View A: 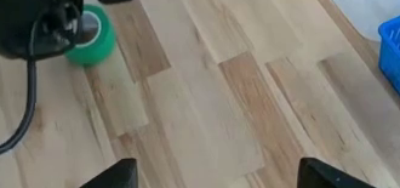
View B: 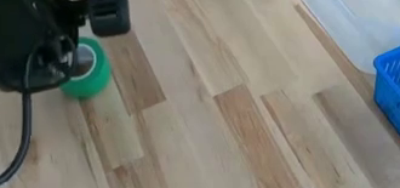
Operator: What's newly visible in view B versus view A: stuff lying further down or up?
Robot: up
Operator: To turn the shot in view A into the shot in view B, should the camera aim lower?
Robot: no
